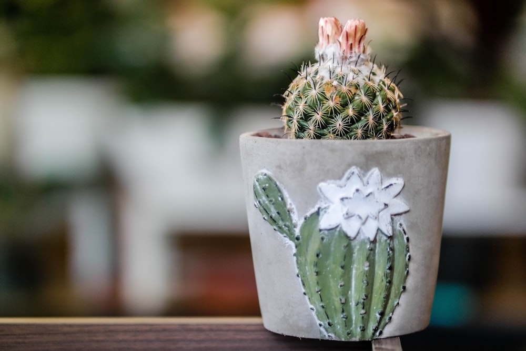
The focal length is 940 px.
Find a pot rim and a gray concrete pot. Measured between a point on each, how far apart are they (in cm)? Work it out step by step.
Pot rim: at (404, 130), depth ≈ 40.7 cm
Gray concrete pot: at (345, 231), depth ≈ 35.3 cm
Offset across the image ≈ 5.0 cm
Depth offset = 40.7 - 35.3 = 5.4 cm
Total distance = √(offset across the image² + depth offset²) = √(5.0² + 5.4²) = 7.4 cm
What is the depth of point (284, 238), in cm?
36.4
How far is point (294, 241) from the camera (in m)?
0.361
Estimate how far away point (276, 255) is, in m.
0.367
